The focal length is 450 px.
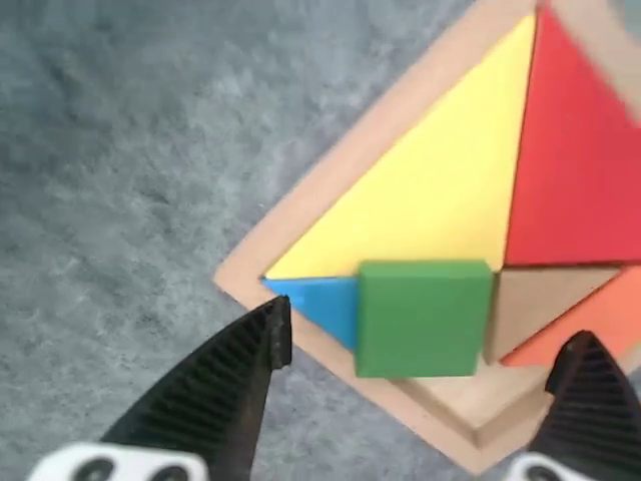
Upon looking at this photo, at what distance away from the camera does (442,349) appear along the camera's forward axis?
13.3 centimetres

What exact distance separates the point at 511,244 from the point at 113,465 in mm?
110

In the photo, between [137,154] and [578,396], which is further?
[137,154]

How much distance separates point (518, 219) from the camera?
12.8cm

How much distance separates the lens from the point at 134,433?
0.078 meters

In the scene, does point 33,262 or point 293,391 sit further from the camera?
point 293,391

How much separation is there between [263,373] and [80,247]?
7.3 centimetres

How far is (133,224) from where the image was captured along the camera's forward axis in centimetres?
13.4

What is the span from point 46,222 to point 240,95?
0.227ft

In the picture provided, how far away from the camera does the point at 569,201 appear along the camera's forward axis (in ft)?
0.415

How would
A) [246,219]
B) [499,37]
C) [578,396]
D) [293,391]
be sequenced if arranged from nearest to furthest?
1. [578,396]
2. [499,37]
3. [246,219]
4. [293,391]

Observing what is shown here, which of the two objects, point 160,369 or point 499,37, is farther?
point 160,369

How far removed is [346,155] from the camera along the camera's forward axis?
0.120 m

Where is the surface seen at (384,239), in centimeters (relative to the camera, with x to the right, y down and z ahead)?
(1.5, 0.0, 13.0)

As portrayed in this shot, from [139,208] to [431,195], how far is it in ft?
0.276

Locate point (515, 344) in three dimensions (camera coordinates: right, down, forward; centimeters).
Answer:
(5.9, 3.3, 14.5)

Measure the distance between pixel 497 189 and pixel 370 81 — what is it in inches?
1.80

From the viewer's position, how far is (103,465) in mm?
72

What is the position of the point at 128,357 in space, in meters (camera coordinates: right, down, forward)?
(-0.068, 0.039, 0.152)

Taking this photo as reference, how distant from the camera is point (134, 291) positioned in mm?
143

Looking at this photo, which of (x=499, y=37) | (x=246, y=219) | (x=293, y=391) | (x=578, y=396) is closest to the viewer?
(x=578, y=396)

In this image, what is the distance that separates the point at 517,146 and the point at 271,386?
110 mm

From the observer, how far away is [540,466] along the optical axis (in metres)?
0.072
